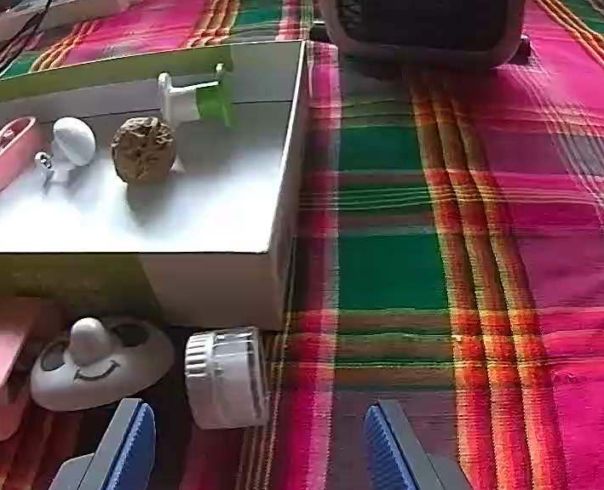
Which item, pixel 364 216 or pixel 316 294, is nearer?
pixel 316 294

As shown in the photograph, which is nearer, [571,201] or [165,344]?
[165,344]

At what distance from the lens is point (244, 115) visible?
258 mm

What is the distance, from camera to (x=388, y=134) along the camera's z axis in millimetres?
239

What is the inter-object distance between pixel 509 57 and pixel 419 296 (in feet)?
0.590

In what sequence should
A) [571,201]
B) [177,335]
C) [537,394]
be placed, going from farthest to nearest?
[571,201] → [177,335] → [537,394]

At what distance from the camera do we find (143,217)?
208 millimetres

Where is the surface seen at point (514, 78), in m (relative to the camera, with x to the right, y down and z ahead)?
(0.125, -0.098, 0.278)

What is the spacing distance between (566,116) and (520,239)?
108 mm

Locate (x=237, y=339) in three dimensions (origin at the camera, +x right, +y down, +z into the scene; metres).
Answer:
(-0.017, 0.024, 0.132)

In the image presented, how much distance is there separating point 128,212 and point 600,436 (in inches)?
7.65

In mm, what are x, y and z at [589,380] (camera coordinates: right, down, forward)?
(89, 40, 140)

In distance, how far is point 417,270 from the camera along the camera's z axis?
0.584ft

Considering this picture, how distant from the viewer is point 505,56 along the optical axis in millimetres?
267

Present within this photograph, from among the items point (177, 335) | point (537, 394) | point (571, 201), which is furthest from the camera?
point (571, 201)

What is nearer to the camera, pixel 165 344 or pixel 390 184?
pixel 165 344

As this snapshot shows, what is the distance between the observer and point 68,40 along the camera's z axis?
393mm

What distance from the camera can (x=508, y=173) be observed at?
21.4 centimetres

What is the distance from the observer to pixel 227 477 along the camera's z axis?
0.130 metres

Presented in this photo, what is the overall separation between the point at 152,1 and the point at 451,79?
1.024 feet

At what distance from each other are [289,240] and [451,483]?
108 mm

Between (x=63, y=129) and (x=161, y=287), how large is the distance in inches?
4.81

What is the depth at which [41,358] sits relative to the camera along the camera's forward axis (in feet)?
0.458
